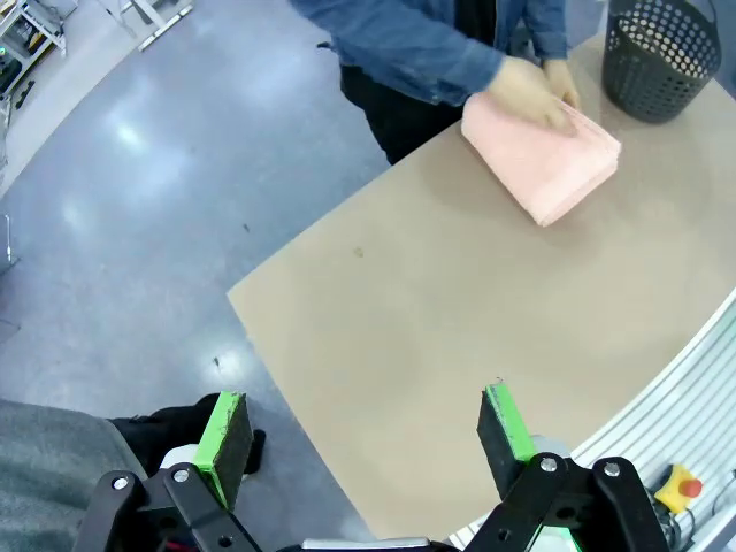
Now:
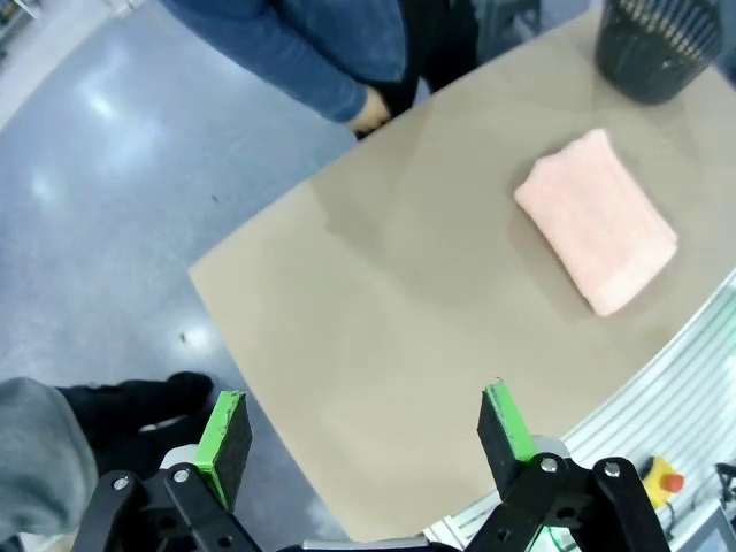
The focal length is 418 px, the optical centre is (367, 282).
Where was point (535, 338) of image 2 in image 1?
[553, 351]
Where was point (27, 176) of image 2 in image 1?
[57, 204]
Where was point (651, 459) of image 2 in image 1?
[670, 466]
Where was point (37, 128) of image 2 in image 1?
[66, 157]
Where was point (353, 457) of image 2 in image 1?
[383, 466]
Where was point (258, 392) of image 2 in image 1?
[293, 407]
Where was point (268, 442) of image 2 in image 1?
[304, 462]
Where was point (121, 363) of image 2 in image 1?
[153, 386]
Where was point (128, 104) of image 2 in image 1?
[157, 135]
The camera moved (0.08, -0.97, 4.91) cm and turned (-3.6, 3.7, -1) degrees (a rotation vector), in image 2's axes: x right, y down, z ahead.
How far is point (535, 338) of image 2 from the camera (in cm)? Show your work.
Match in image 1: (553, 351)
Lens distortion: too large to triangulate
Depth by eye ≈ 60.7 cm
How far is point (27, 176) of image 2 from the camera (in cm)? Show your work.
Match in image 1: (57, 204)
Lens distortion: too large to triangulate
Depth by eye ≈ 200.1 cm
